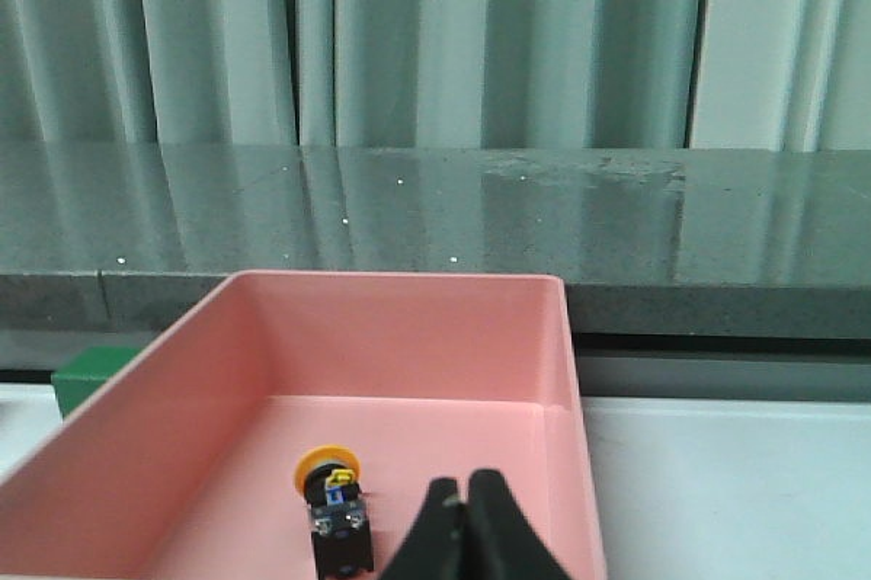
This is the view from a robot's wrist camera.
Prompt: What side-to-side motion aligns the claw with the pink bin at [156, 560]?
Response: That's 16 centimetres left.

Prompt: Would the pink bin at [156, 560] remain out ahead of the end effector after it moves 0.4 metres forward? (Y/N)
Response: N

